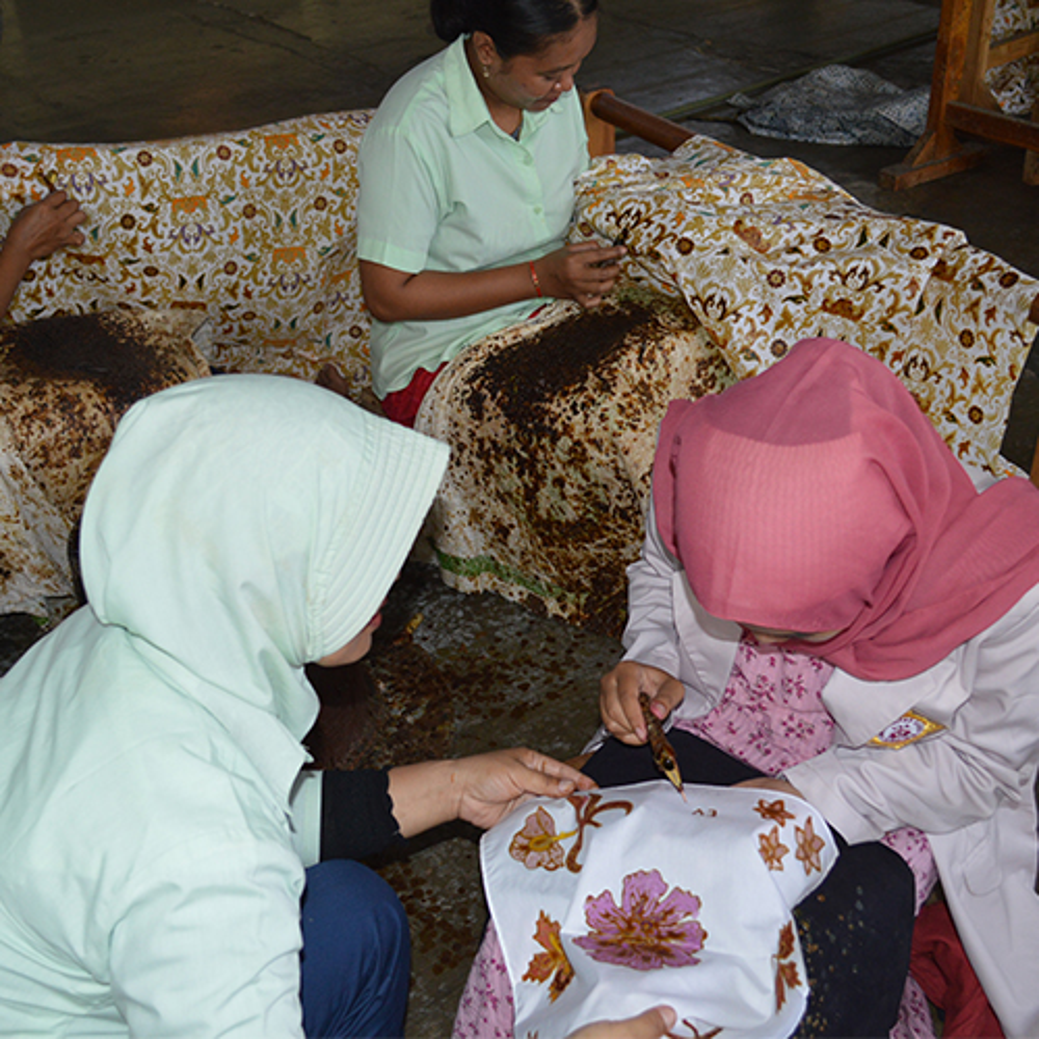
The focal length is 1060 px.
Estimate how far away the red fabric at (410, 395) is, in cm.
242.0
